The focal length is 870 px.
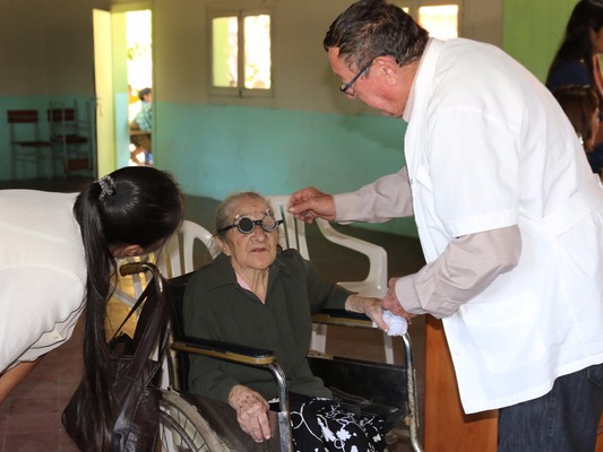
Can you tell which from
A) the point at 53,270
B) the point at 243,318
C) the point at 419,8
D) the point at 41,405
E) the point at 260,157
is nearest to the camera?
the point at 53,270

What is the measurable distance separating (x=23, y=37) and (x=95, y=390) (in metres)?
9.95

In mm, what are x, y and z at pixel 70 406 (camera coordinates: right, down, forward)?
(-578, 452, 2177)

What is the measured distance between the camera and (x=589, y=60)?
3.91m

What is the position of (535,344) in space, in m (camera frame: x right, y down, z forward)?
(0.47, 0.24, 1.76)

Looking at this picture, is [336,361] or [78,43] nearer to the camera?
[336,361]

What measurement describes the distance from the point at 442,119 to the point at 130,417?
1033mm

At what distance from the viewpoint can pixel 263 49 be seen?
864cm

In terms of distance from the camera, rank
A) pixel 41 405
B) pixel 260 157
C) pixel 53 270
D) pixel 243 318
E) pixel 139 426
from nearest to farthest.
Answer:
pixel 53 270 → pixel 139 426 → pixel 243 318 → pixel 41 405 → pixel 260 157

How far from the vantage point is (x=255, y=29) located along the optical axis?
8675 mm

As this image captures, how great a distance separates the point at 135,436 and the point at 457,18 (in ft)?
17.4

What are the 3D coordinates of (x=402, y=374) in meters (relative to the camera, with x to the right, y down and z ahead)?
(0.29, 0.43, 2.51)

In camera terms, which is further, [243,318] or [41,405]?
[41,405]

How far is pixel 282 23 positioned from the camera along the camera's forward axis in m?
8.29

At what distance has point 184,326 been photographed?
244 centimetres

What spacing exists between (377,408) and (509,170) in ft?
3.61

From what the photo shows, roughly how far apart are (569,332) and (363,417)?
82cm

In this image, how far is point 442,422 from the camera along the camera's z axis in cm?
272

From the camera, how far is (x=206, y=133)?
9.53 metres

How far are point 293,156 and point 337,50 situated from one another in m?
6.69

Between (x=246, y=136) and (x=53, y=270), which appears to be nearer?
(x=53, y=270)

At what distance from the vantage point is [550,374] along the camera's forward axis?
1.78 meters

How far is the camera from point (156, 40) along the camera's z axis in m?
10.0
